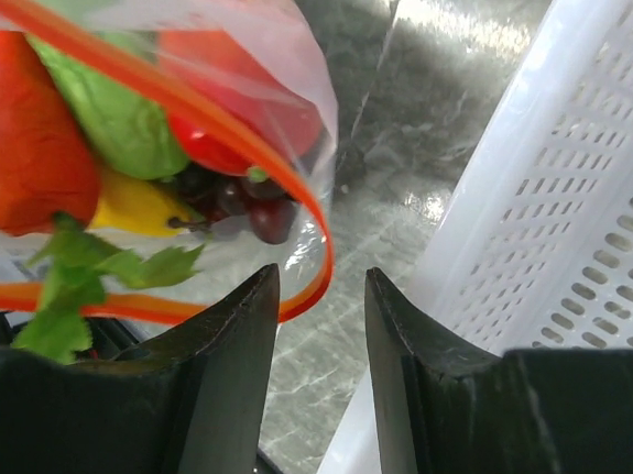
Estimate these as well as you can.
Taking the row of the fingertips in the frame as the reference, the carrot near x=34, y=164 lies above it.
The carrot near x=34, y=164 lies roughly 4 inches from the fingertips.
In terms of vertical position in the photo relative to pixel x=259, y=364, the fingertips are further up.
